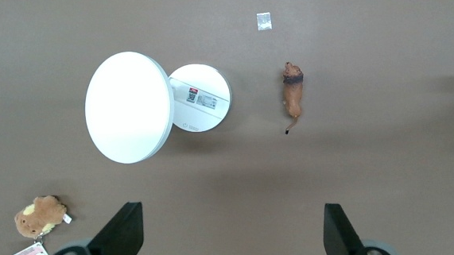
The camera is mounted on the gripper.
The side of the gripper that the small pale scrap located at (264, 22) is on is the right.
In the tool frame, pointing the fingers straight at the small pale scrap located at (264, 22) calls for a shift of 2.8 centimetres to the right and 15.5 centimetres up.
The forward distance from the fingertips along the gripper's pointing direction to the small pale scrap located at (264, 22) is 39.8 centimetres.
